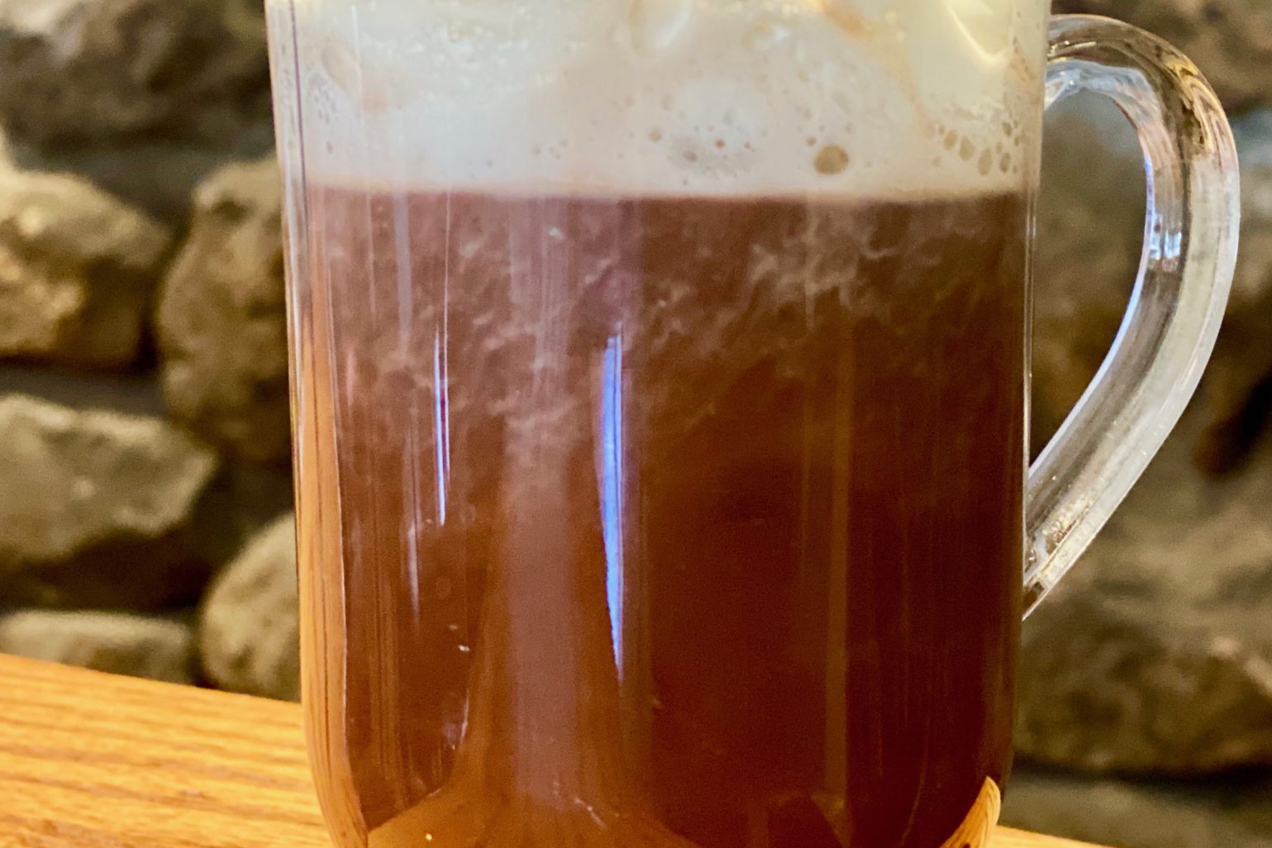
The dark brown beverage seen at (657, 586) — depth? Tell me briefly.
Looks like 31.4 cm.

The foam layer seen at (670, 65) — depth? Tell me briefly.
Looks like 30.5 cm.

The mug handle seen at (1157, 296) — depth? Tell me briefly.
Looks like 36.3 cm.

